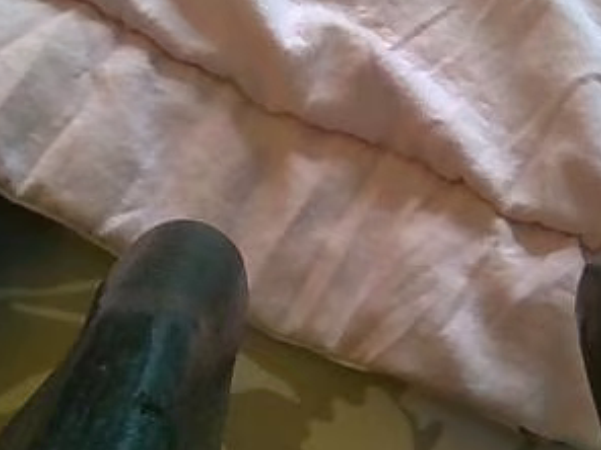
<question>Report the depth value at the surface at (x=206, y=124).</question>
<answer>8.3 in.</answer>
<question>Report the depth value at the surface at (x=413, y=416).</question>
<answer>8.4 in.</answer>
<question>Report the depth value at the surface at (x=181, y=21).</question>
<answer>8.4 in.</answer>
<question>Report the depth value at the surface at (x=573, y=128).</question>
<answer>8.2 in.</answer>
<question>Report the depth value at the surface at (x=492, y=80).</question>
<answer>8.5 in.</answer>
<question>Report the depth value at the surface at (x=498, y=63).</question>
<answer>8.6 in.</answer>
